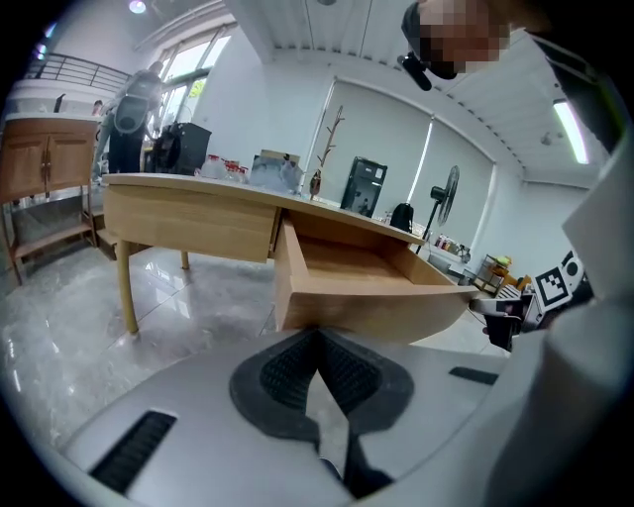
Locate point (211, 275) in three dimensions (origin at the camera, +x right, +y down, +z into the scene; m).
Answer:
(-0.519, 0.115, 0.656)

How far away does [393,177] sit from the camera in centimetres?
214.0

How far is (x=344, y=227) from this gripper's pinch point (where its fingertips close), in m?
0.323

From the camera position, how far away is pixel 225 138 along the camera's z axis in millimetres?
1908

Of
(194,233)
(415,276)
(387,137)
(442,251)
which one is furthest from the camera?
(442,251)

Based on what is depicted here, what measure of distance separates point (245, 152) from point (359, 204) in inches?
76.79

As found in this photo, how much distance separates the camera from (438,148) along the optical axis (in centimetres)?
186.1

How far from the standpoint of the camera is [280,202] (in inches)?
8.79

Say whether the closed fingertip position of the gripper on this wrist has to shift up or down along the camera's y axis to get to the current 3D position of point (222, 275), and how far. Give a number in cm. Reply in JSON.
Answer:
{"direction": "down", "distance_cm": 6.4}

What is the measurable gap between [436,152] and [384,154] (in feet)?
3.324

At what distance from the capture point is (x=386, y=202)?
2.273 metres

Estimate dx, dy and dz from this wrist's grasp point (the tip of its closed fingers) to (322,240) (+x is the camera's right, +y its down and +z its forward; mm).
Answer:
(10, -88, 295)

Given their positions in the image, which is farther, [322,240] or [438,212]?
[438,212]

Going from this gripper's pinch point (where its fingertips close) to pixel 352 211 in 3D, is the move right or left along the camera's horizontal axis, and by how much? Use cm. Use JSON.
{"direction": "right", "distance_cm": 41.4}

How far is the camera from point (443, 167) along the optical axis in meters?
1.965

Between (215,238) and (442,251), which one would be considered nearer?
(215,238)

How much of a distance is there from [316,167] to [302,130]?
61.2 cm

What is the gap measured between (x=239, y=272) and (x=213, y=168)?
160.1 cm

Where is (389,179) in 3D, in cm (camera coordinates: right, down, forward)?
(120.4, -119.2, 215.6)

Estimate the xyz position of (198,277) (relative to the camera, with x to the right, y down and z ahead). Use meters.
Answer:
(-0.566, 0.121, 0.613)

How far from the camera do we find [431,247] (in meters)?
2.219

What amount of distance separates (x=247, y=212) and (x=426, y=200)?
2.964 metres

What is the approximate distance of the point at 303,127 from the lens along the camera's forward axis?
1.837 meters

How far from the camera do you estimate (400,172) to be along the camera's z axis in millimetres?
2101

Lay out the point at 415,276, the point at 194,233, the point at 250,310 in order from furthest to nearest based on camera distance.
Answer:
the point at 250,310
the point at 415,276
the point at 194,233

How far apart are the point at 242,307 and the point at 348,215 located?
548mm
